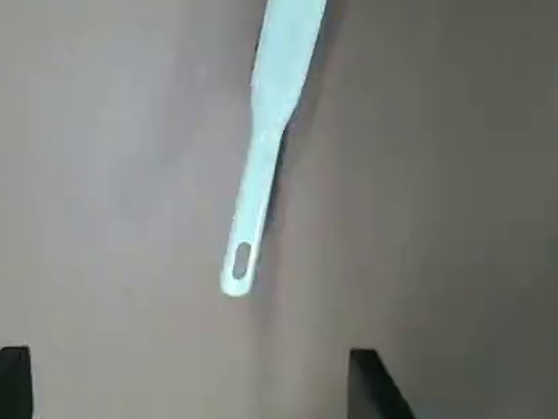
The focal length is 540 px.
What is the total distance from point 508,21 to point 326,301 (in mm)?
273

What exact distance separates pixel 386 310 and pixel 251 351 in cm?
13.0

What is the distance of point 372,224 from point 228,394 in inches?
8.72

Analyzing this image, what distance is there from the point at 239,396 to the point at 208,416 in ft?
0.132

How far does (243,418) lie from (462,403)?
0.701 feet

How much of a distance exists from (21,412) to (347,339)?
40.8cm

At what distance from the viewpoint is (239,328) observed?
0.505 m

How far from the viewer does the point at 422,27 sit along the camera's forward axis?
16.26 inches

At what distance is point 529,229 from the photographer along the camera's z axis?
1.586 feet

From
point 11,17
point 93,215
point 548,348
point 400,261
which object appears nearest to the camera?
point 11,17

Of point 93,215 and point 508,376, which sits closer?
point 93,215

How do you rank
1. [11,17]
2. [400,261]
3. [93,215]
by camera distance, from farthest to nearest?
[400,261] → [93,215] → [11,17]

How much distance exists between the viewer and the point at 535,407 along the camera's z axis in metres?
0.557

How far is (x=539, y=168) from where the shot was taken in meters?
0.463

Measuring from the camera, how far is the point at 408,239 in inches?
18.90

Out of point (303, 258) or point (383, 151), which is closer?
point (383, 151)

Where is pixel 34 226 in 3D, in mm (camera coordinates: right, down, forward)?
(-215, 16, 454)

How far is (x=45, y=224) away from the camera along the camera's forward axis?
454mm

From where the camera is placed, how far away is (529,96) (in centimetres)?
43.9

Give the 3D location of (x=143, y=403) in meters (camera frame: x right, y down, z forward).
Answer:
(-0.135, 0.192, 0.532)

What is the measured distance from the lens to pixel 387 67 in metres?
0.423

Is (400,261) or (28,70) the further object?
(400,261)

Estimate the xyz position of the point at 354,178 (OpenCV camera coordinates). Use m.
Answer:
(0.062, -0.026, 0.456)
